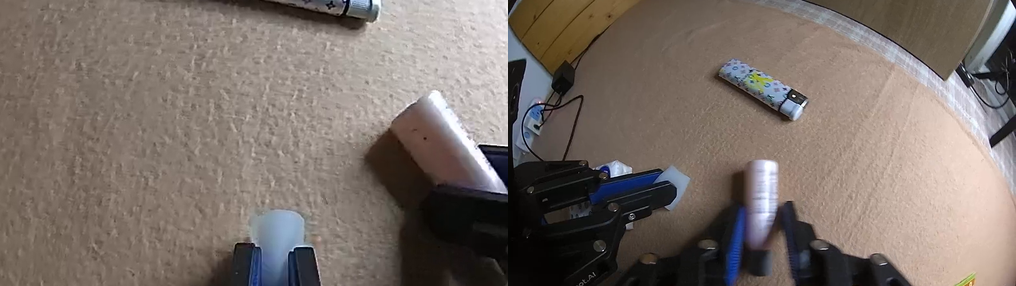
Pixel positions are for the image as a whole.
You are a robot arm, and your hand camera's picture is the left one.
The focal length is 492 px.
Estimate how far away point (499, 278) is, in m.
0.154
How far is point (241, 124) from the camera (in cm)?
15.3
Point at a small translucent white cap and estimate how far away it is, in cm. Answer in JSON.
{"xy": [277, 233], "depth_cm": 12.9}
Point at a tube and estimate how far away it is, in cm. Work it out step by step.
Pixel: (439, 135)
Edge pixels: (423, 173), (472, 138)
Span in the image = sqrt((472 - 423)**2 + (173 - 138)**2) = 60 px
Physical span ~ 2.0 cm
Distance from the camera = focal length * physical span / span in the image = 492 * 2.0 / 60 = 16.4 cm
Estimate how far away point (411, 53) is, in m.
0.187
